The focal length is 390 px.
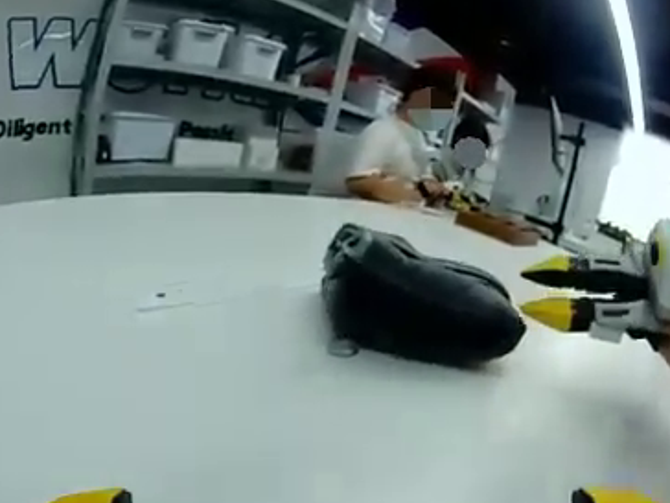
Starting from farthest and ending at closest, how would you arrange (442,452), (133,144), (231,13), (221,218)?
(231,13), (133,144), (221,218), (442,452)

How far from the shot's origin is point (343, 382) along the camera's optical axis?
0.880ft

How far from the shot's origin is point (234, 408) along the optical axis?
0.218 meters

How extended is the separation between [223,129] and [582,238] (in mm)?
3050

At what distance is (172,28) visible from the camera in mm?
1705

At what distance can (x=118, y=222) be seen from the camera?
0.562 m

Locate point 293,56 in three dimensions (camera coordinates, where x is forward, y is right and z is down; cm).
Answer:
(277.1, -32.5, -153.3)

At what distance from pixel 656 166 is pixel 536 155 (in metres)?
1.812

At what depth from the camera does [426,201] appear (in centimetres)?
159.1

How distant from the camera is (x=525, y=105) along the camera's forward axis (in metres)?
4.949

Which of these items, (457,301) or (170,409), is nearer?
(170,409)

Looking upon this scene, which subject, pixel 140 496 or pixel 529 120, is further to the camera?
pixel 529 120

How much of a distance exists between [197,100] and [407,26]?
2.451 m

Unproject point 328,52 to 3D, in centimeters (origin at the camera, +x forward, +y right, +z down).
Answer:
(287.9, -6.4, -162.1)

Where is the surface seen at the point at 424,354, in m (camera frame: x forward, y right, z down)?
(0.329, 0.079, 0.089)

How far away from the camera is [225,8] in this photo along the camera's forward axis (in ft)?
7.067

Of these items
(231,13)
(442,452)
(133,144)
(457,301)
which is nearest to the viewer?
(442,452)

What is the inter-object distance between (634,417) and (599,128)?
581.6 centimetres

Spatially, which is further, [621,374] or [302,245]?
[302,245]

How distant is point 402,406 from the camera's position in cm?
25.3

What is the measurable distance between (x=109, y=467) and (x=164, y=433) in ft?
0.130

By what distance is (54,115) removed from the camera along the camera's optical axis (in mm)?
1757

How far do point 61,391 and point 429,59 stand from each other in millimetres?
4616
